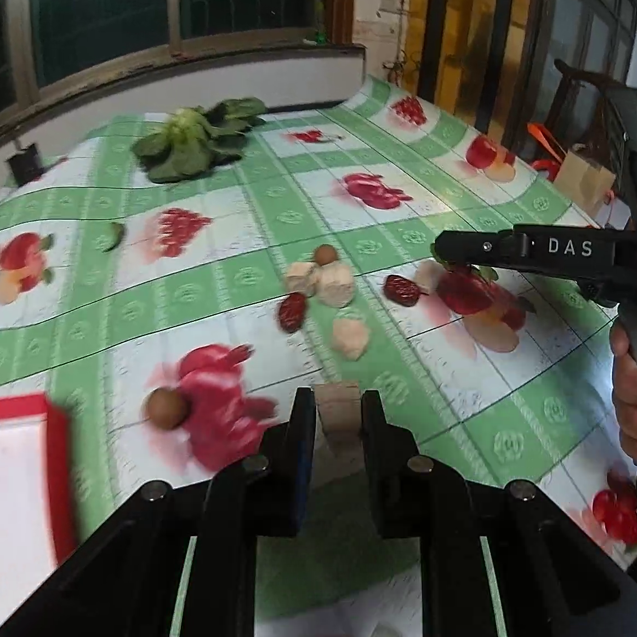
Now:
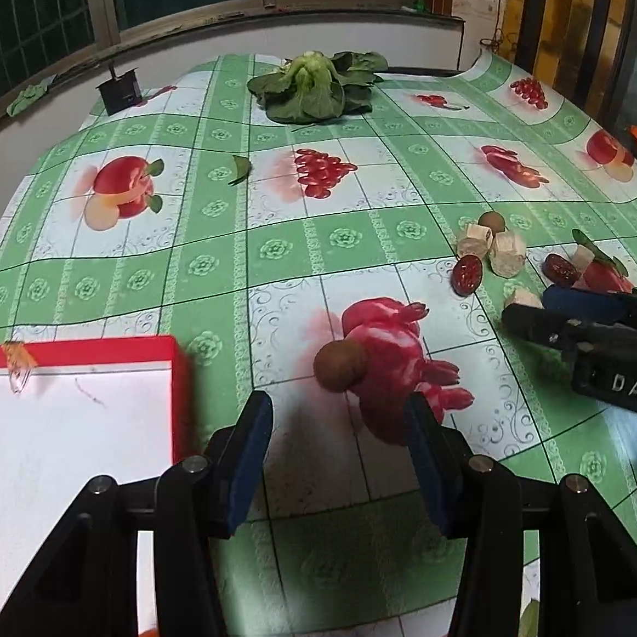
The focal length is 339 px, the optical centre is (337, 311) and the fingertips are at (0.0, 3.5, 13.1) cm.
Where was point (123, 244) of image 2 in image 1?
[23, 316]
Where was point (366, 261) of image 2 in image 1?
[203, 312]
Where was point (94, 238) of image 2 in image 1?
[1, 311]
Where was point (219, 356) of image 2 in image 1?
[87, 408]
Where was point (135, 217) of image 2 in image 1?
[32, 290]
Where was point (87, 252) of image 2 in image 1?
out of view
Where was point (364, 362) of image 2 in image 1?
[185, 405]
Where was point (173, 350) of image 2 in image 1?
[46, 407]
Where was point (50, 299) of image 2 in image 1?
out of view
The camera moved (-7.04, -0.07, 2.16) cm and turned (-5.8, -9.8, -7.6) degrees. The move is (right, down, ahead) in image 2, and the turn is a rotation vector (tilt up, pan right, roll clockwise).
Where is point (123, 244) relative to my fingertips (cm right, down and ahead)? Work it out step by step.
Match in image 1: (23, 316)
Lens distortion: too large to triangulate
Estimated depth ≈ 22.6 cm
Right of the camera ≈ -17.0 cm
Down from the camera ≈ -5.3 cm
From the fingertips = (right, down, depth) - fingertips = (-17.0, -5.3, 22.6) - (0.0, 3.5, 13.1) = (-17.0, -8.8, 9.5) cm
Between the fingers? no
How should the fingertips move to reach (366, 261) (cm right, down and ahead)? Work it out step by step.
Match in image 1: (203, 312)
Lens distortion: too large to triangulate
Estimated depth ≈ 21.3 cm
Right of the camera = (x - centre x) · depth / focal length = (366 - 337) · 21.3 / 339 = 1.8 cm
Down from the camera = (y - centre y) · depth / focal length = (261 - 311) · 21.3 / 339 = -3.1 cm
From the fingertips = (right, down, depth) - fingertips = (1.8, -3.1, 21.3) - (0.0, 3.5, 13.1) = (1.8, -6.6, 8.2) cm
Between the fingers? no
